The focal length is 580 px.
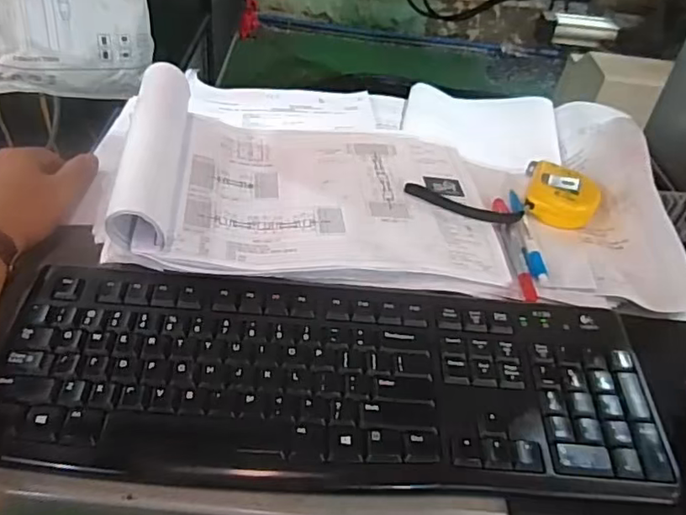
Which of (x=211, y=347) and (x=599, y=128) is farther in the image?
(x=599, y=128)

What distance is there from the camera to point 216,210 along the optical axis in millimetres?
459

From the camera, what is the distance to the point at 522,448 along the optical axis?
1.191 feet

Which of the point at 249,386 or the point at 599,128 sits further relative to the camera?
the point at 599,128

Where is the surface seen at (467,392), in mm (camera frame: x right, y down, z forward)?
(83, 90, 386)

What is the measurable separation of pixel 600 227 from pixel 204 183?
0.371 metres

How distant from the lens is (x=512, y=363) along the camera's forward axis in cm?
40.5

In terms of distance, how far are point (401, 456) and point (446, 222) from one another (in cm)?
21.4

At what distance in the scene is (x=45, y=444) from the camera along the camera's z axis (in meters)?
0.337

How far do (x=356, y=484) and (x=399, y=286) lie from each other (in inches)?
6.02

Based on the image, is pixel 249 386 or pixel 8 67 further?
pixel 8 67

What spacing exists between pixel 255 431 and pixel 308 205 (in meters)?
0.201

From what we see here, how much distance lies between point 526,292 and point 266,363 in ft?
0.703

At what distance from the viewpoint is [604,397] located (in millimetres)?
388

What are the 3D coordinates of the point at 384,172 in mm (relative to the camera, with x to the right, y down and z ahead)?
(38, -79, 536)

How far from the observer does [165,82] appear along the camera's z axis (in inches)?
19.23

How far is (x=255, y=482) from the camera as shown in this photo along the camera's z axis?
13.54 inches

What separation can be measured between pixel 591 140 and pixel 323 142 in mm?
282

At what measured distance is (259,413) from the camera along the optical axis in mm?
361

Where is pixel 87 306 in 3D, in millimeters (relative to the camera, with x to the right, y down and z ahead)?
(-181, 35, 401)

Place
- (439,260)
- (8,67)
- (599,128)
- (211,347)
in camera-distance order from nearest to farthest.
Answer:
(211,347) → (439,260) → (599,128) → (8,67)

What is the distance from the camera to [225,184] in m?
0.491

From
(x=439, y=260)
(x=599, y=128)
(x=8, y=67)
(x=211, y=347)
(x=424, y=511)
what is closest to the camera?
(x=424, y=511)
